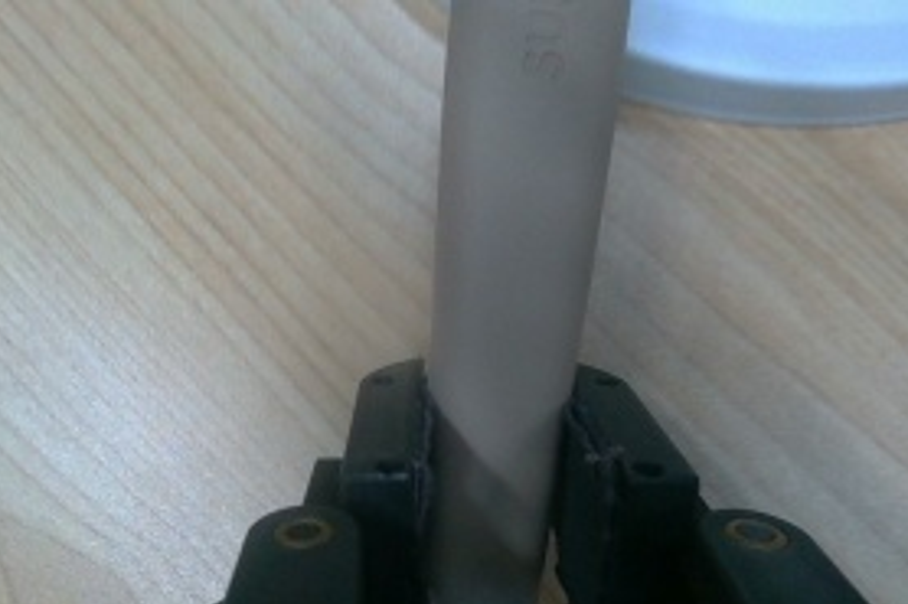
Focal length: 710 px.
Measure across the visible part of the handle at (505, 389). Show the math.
Physical span: about 1.6 cm
Edge pixels: (429, 382), (568, 396)
Apparent span = sqrt((568 - 429)^2 + (396 - 382)^2) = 140 px
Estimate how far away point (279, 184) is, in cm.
13.2
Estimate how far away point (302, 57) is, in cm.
13.5
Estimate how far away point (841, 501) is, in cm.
12.1
